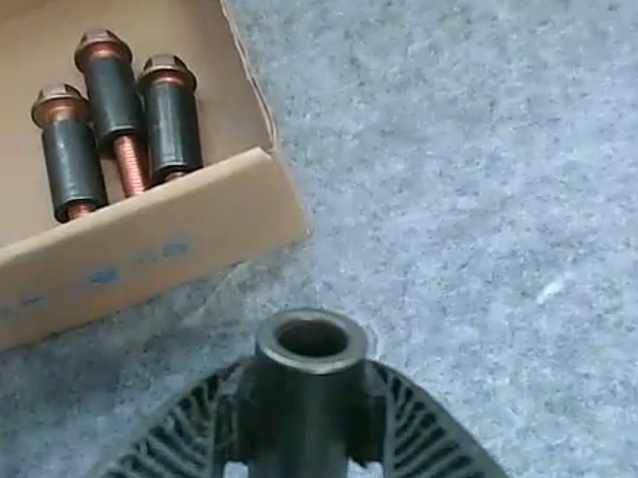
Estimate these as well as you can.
Input: What's the camera's distance to the sleeve at (299,442) (metres)?
Output: Approx. 0.110m.
Input: Given the spot at (428,250) and the spot at (171,8), return the one farther from the camera.
Output: The spot at (171,8).
Input: Which is closest to the camera between the spot at (201,21) and the spot at (508,288)?
Output: The spot at (508,288).
Input: Depth of the spot at (616,307) from the viewer (metres)?
Output: Approx. 0.192m.
Input: please estimate depth for the spot at (70,108)
(in metres)
Output: Approx. 0.239m.
Input: Estimate depth: the spot at (550,312). (in metres)
Output: Approx. 0.195m.
Input: Could you tell me how far apart the sleeve at (299,442) and the spot at (70,108) really are (metres)?
Output: Approx. 0.174m.
Input: how far is the spot at (508,288) from the spot at (201,21) in real life
(in metres)
Output: Approx. 0.161m.
